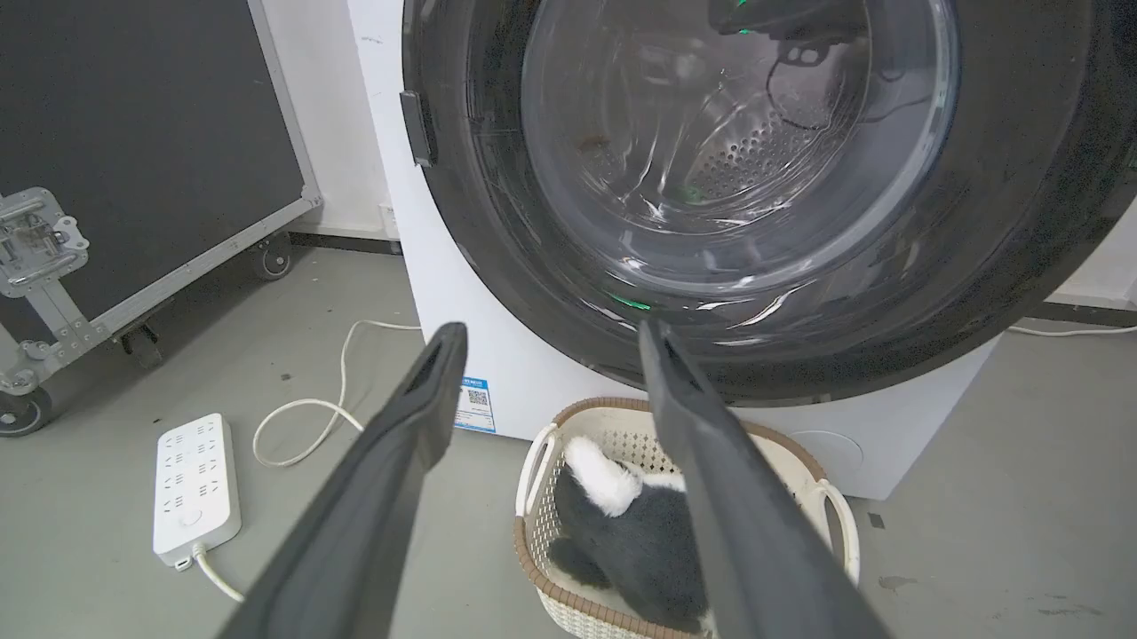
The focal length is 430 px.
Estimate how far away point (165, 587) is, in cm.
49.7
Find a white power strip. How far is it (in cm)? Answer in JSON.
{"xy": [195, 486], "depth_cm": 58.0}
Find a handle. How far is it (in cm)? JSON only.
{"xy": [543, 445], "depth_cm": 45.5}
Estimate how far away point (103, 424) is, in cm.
71.9
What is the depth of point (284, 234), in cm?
111.2
